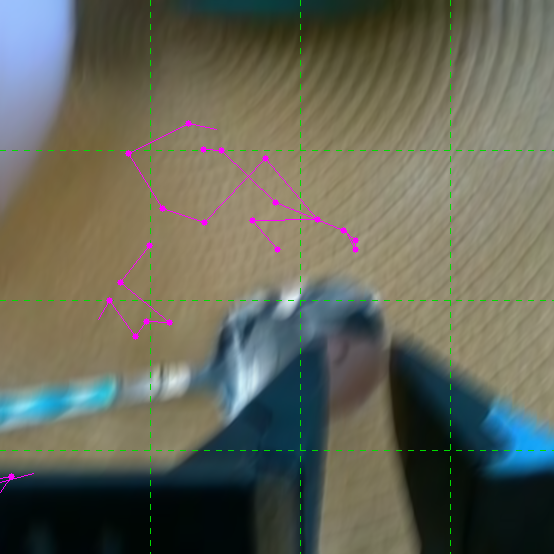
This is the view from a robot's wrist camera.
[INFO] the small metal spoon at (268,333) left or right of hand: left
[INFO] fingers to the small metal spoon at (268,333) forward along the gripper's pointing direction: 1.2 inches
